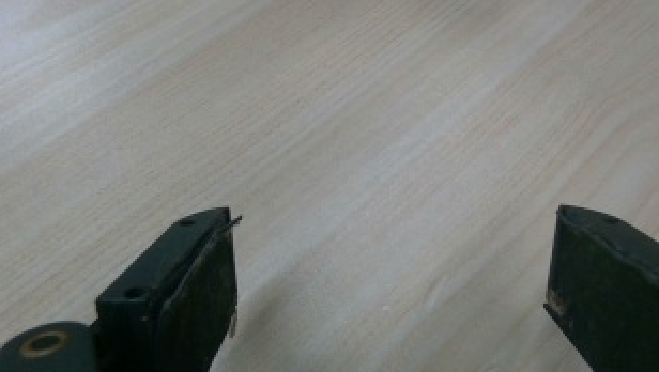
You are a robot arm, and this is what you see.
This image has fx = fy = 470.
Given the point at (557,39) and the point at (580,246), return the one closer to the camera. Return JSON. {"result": "point at (580,246)"}
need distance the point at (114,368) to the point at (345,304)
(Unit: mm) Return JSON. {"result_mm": 61}
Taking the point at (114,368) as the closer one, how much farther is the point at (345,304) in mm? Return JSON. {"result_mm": 51}
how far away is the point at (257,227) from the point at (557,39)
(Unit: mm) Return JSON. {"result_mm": 118}
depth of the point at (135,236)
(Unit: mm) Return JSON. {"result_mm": 128}
